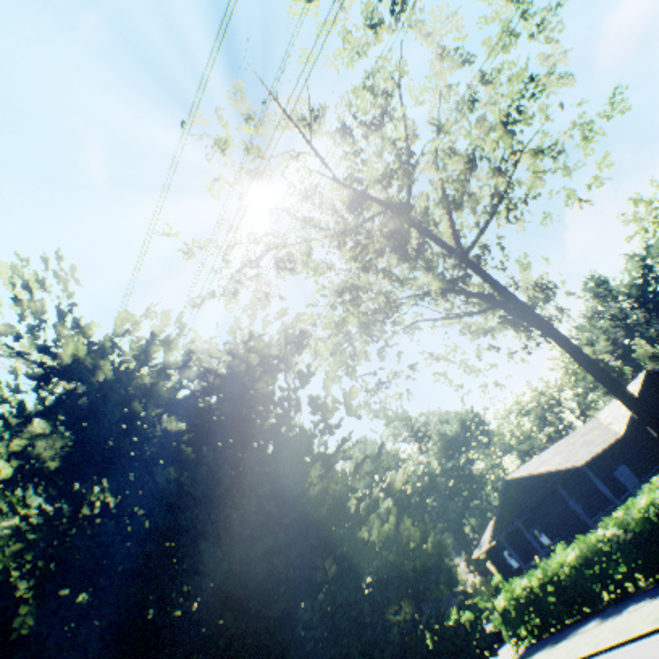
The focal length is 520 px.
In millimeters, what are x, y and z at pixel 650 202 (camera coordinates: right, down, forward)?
(40553, -15989, 63926)

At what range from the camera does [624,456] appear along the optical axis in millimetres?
30845

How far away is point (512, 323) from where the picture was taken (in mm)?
22733

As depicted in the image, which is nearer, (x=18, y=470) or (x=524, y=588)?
(x=18, y=470)

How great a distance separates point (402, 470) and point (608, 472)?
109ft

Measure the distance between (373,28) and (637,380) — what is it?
27.7 metres

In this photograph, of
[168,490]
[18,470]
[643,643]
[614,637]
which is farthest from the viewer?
[614,637]

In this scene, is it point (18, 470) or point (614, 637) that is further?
point (614, 637)

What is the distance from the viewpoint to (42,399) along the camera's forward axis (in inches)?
170

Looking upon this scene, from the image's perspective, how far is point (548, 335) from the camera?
805 inches

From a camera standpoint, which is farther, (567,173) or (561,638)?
(567,173)

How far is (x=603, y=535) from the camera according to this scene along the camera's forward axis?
1766 centimetres

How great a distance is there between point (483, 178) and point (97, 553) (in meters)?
18.9

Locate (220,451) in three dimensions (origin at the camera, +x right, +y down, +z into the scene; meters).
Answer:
(-0.83, 0.93, 3.97)

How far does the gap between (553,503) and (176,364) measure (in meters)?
38.5

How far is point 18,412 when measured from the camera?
4.15m

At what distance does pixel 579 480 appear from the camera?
3408cm

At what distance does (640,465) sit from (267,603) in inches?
1327

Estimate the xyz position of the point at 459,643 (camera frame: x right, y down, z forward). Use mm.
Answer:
(715, 1719, 2778)

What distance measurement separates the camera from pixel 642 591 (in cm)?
1641

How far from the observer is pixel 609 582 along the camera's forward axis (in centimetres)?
1766

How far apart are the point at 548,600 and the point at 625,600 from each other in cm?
421

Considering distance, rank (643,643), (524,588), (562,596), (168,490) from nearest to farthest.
(168,490) < (643,643) < (562,596) < (524,588)
